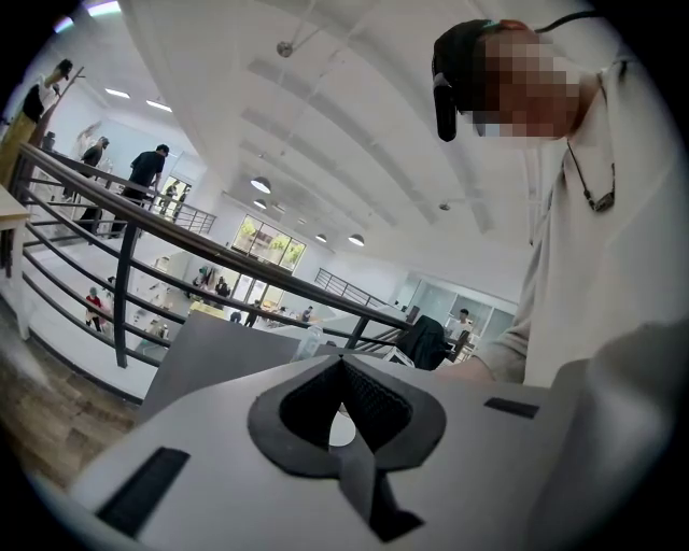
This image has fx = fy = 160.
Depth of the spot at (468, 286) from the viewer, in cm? 315.0 cm.
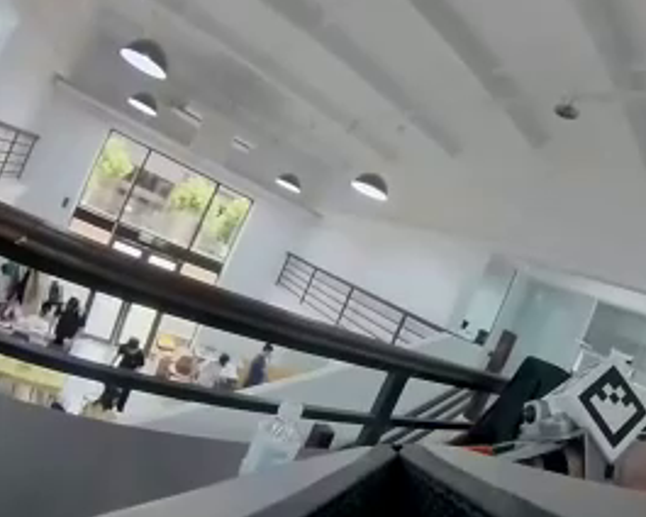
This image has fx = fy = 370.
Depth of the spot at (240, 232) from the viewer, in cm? 699.6 cm.
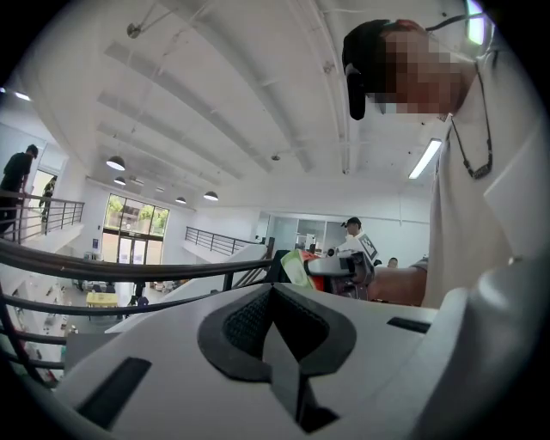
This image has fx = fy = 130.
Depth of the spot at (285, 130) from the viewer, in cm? 249.5 cm.
